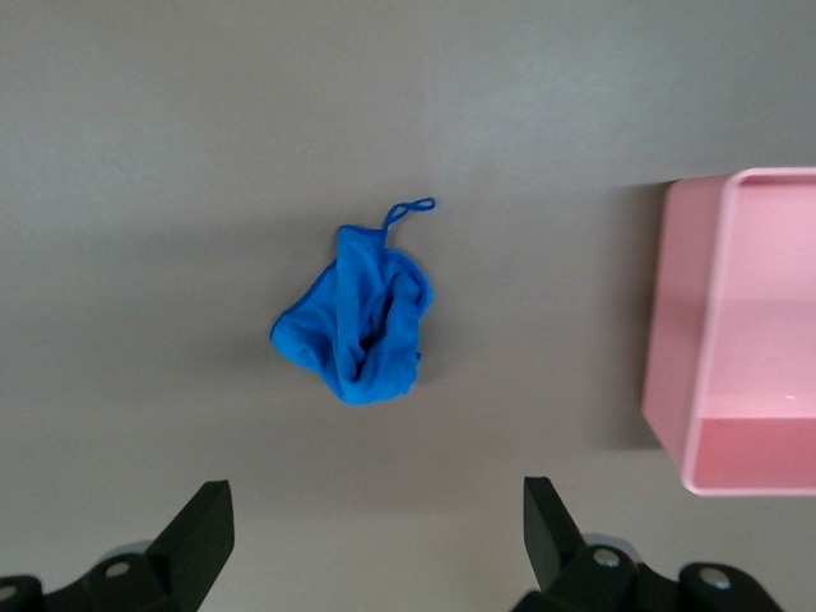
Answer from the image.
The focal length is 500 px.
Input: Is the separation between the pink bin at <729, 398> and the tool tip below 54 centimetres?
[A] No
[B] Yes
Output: [B] Yes
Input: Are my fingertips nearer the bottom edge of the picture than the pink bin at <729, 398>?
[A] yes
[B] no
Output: [A] yes
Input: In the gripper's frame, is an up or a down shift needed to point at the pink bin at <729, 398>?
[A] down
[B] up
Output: [A] down
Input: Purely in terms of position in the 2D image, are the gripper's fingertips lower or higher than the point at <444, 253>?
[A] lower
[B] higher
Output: [A] lower
